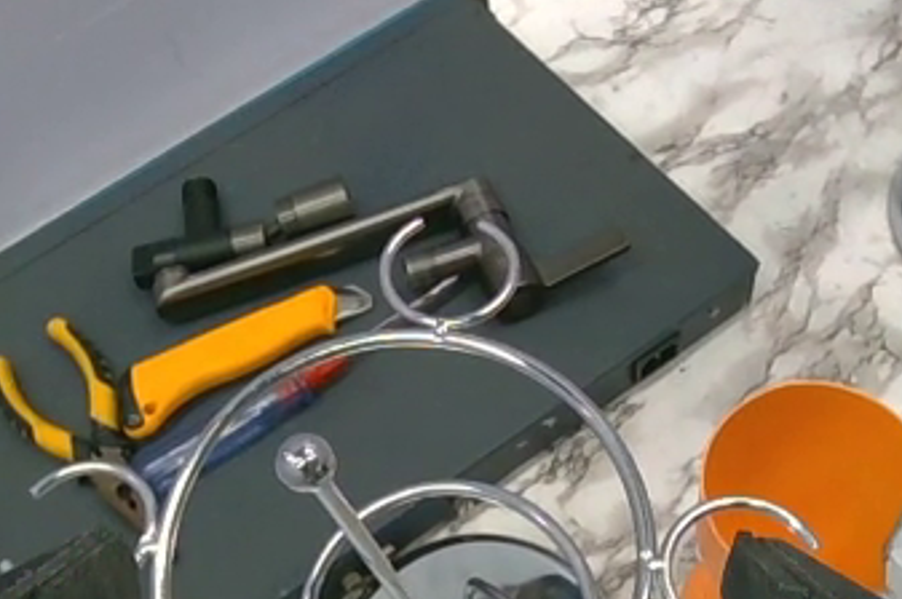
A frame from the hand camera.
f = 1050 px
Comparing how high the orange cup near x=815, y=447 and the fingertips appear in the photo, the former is higher.
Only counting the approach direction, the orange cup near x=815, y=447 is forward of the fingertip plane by 18 cm.
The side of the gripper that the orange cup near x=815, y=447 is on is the right.
